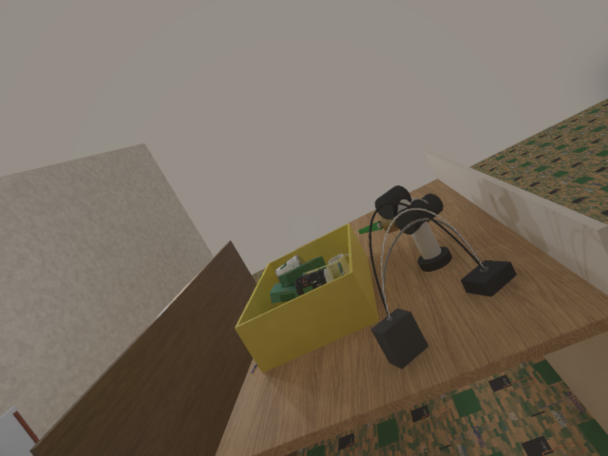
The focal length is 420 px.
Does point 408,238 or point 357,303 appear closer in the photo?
point 357,303

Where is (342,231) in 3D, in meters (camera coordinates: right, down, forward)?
(0.162, 0.014, 1.793)

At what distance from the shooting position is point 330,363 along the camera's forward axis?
3.819 feet

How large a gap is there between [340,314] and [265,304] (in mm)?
423

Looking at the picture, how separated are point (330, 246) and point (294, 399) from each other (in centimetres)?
82.1

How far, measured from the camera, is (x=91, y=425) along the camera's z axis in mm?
1173

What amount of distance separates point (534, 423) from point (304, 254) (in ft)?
3.657

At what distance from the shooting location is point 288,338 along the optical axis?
4.207 feet

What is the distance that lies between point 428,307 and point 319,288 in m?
0.308

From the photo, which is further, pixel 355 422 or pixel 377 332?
pixel 377 332

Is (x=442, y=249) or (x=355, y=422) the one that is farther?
(x=442, y=249)

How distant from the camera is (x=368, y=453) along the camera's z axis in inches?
76.29

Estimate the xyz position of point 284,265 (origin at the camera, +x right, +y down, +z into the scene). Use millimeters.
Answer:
(-76, 146, 1649)

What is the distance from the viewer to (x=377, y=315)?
1.265m

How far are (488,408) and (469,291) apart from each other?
995 millimetres

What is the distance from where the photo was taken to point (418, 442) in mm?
1850

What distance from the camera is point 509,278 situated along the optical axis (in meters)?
1.081

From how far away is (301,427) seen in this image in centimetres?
96.9

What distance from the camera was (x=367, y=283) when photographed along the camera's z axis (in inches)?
54.86

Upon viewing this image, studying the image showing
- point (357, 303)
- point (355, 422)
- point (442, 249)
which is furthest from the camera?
point (442, 249)

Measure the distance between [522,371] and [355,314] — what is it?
1141mm

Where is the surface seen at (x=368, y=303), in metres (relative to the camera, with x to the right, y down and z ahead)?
(0.186, 0.219, 1.232)

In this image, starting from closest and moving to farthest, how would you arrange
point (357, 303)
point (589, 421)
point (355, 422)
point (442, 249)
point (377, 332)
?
point (355, 422), point (377, 332), point (357, 303), point (442, 249), point (589, 421)
